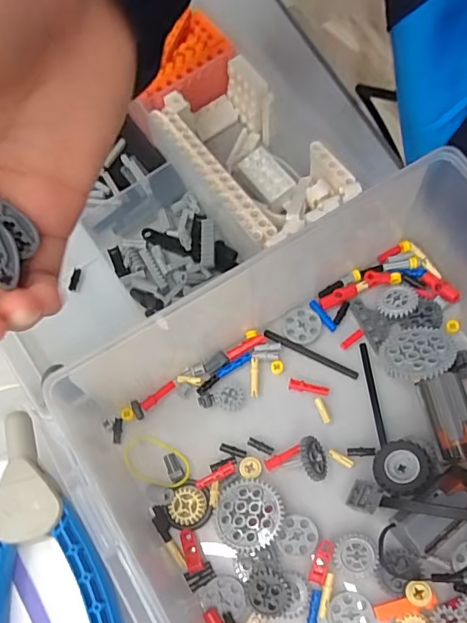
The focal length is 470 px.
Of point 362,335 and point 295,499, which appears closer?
point 295,499

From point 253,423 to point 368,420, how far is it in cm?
6.8

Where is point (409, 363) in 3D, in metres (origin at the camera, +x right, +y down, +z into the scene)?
(0.099, 0.032, 0.263)

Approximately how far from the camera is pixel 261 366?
0.289 m

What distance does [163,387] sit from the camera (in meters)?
0.288

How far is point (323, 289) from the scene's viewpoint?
31.1 cm

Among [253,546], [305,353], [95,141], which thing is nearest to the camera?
[95,141]

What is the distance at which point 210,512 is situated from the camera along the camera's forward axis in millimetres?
245

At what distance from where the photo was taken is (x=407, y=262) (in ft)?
1.028

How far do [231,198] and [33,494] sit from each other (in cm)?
20.7

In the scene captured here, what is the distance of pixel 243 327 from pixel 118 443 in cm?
10.5

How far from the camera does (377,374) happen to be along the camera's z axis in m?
0.287

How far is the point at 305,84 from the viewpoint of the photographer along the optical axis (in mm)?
397

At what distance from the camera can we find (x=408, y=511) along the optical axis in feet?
0.716

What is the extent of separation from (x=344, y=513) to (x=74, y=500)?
0.142 m

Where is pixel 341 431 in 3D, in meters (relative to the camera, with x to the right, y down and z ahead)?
(0.064, 0.072, 0.265)

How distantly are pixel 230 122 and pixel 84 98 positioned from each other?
0.207m

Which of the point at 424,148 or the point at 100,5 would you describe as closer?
the point at 100,5

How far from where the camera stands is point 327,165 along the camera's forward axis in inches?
12.69

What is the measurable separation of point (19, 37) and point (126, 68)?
0.122 feet

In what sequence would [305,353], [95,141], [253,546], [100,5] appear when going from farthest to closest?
[305,353], [253,546], [95,141], [100,5]

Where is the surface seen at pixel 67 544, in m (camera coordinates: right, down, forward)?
(-0.069, 0.098, 0.180)
